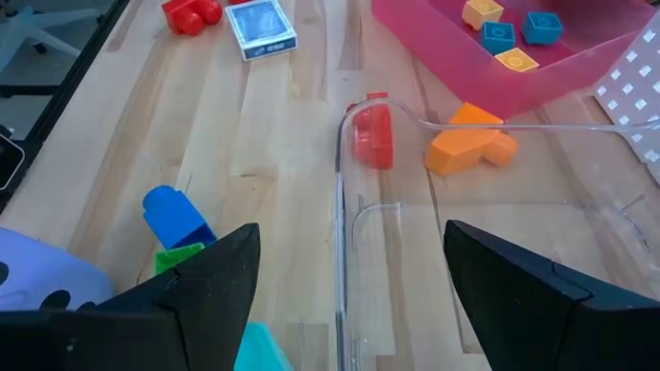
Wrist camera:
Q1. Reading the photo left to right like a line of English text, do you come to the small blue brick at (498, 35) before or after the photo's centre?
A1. After

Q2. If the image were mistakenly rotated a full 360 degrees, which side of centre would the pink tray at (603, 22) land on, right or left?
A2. Right

